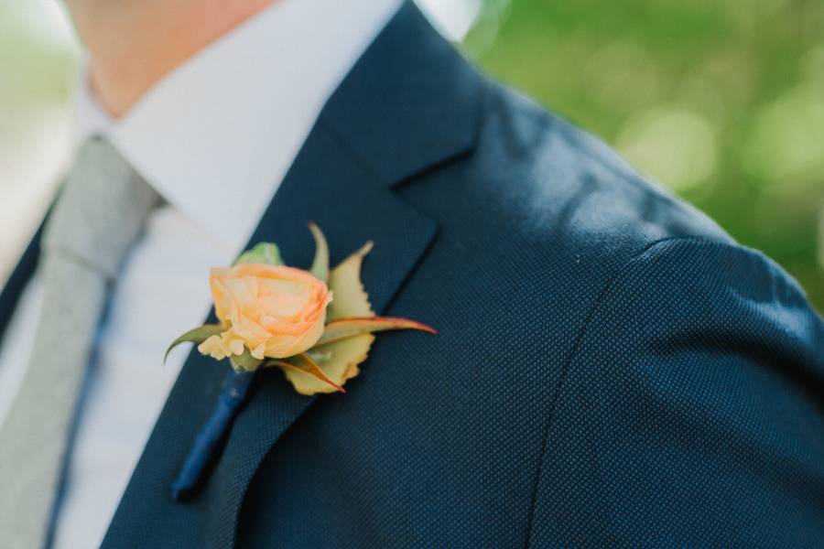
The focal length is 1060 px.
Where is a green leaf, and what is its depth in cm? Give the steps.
Pixel: (366, 328)
Edges: (323, 331), (434, 328)
Size in pixels = sqrt((434 - 323)^2 + (331 - 328)^2) = 111 px
Physical size ≈ 3.8 cm
Depth = focal length * physical size / size in pixels = 1060 * 3.8 / 111 = 36.3 cm
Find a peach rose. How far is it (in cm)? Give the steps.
Pixel: (266, 310)
Edges: (217, 316), (329, 303)
Size in pixels = sqrt((329 - 217)^2 + (316 - 303)^2) = 113 px
Physical size ≈ 3.7 cm
Depth = focal length * physical size / size in pixels = 1060 * 3.7 / 113 = 34.7 cm
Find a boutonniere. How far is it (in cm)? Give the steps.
Pixel: (284, 330)
Edges: (174, 487), (372, 245)
Size in pixels = sqrt((372 - 174)^2 + (487 - 245)^2) = 313 px
Physical size ≈ 10.5 cm
Depth = focal length * physical size / size in pixels = 1060 * 10.5 / 313 = 35.6 cm
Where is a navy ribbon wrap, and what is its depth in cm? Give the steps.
Pixel: (212, 433)
Edges: (177, 500), (245, 371)
Size in pixels = sqrt((245 - 177)^2 + (500 - 371)^2) = 146 px
Physical size ≈ 5.1 cm
Depth = focal length * physical size / size in pixels = 1060 * 5.1 / 146 = 37.0 cm
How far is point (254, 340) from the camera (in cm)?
34.7
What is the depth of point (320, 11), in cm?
42.9
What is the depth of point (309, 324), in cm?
34.7
